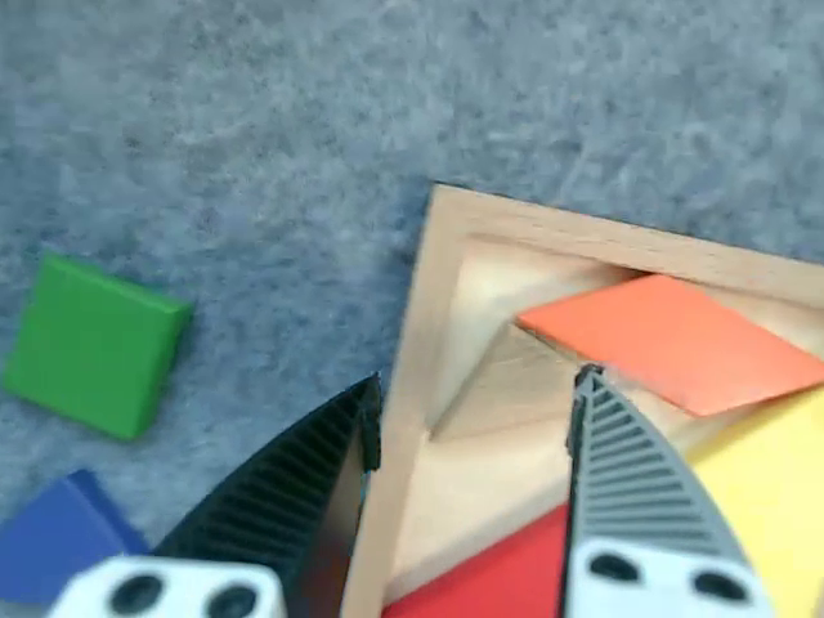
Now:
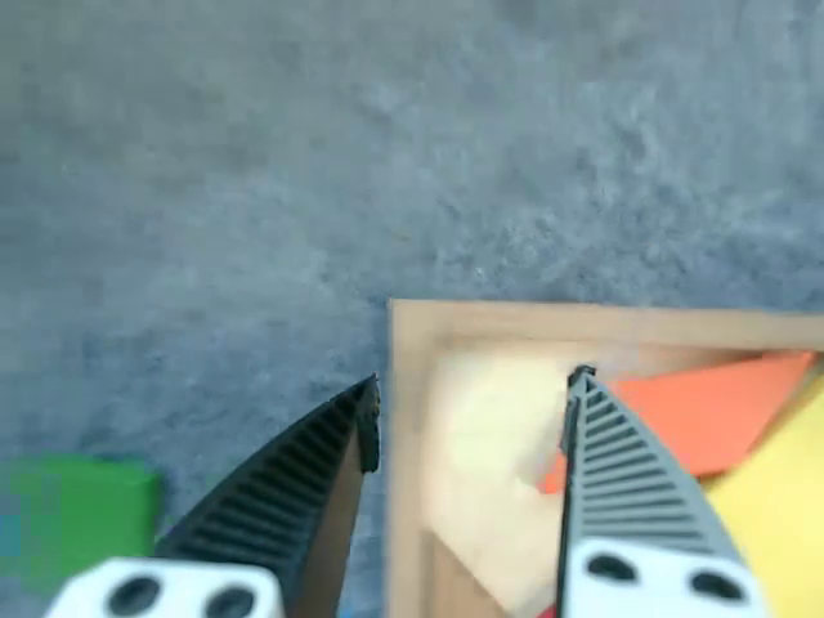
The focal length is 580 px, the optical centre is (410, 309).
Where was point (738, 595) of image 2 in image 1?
on the gripper
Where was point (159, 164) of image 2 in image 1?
out of view
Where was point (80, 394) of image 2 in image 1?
[107, 195]
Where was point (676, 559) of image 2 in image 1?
on the gripper
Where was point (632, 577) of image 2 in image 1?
on the gripper
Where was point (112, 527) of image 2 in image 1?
[126, 354]
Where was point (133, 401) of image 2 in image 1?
[171, 218]
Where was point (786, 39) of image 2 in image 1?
out of view
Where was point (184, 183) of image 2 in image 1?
out of view
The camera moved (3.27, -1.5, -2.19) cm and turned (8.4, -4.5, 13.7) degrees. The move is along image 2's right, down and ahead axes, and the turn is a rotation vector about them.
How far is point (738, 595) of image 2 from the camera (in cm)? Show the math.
In image 1: it moves with the camera, so can't triangulate
Estimated depth: about 7.1 cm
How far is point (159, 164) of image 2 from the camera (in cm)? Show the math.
In image 1: out of view, so can't triangulate
Estimated depth: about 17.3 cm
